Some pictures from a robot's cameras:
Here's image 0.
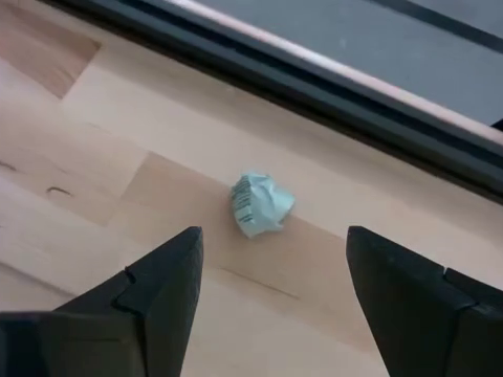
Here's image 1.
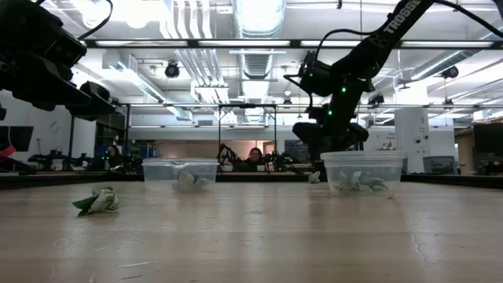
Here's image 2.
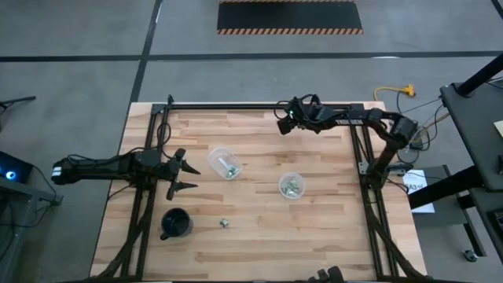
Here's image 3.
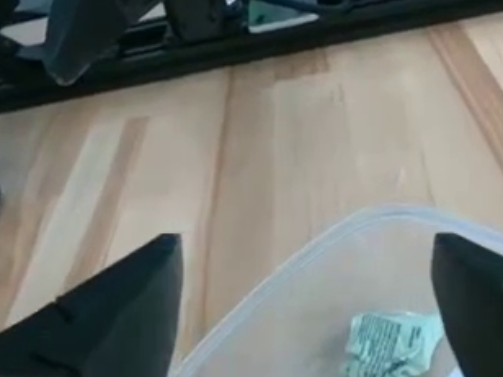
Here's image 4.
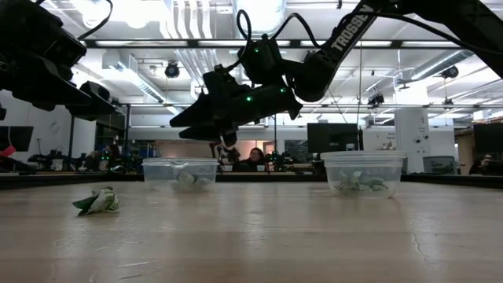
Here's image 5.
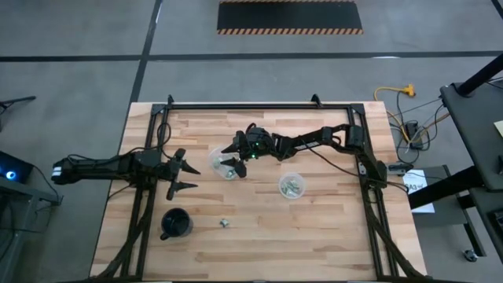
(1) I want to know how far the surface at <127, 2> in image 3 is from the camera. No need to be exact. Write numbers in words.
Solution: eighteen centimetres
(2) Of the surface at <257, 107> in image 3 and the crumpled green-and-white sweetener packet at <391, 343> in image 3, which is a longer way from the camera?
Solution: the surface at <257, 107> in image 3
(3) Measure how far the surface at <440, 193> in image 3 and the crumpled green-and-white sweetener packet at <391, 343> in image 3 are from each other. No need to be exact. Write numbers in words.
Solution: nine centimetres
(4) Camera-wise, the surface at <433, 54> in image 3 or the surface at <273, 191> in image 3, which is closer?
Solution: the surface at <273, 191> in image 3
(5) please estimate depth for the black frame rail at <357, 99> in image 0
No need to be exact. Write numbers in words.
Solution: eighteen centimetres
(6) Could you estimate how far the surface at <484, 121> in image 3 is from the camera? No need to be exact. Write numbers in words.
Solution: twenty-eight centimetres
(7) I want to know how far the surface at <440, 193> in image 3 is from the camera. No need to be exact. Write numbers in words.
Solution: twenty-five centimetres
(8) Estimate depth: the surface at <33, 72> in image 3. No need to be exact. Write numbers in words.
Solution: forty centimetres
